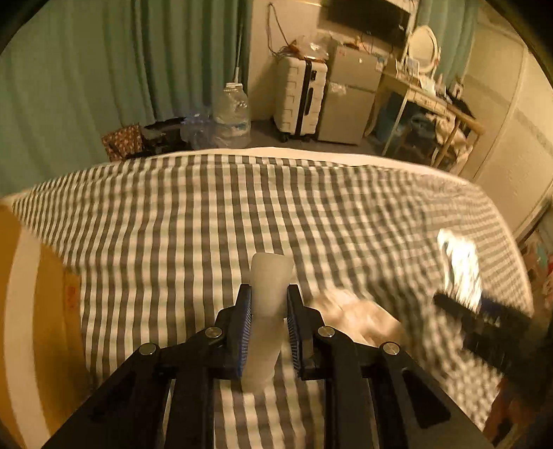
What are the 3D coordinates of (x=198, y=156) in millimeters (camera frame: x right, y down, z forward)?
(-101, -90, 261)

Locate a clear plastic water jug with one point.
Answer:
(233,111)

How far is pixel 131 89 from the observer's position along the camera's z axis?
110.5cm

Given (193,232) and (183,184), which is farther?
(183,184)

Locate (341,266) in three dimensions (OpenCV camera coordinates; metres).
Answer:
(0.067, 0.043, 0.213)

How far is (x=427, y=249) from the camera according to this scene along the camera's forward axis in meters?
0.24

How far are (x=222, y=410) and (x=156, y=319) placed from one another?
3.83 inches

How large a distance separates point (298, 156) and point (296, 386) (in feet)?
0.91

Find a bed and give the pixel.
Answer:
(212, 213)

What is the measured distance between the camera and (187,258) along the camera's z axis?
193 millimetres

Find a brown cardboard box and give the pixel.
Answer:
(40, 312)

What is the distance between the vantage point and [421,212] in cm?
25.5

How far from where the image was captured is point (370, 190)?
0.27 metres

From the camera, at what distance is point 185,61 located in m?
1.20

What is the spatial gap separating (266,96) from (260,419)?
5.977 ft

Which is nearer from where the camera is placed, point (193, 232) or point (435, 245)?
point (193, 232)

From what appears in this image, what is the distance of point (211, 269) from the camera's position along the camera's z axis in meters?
0.19

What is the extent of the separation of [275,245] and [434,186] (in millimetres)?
305

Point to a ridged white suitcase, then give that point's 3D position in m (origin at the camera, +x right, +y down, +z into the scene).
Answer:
[300,97], at (0.162, -0.820, 1.223)

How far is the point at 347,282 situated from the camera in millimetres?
202

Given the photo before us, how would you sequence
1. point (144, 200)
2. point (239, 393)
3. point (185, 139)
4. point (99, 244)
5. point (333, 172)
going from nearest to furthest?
point (239, 393), point (99, 244), point (144, 200), point (333, 172), point (185, 139)
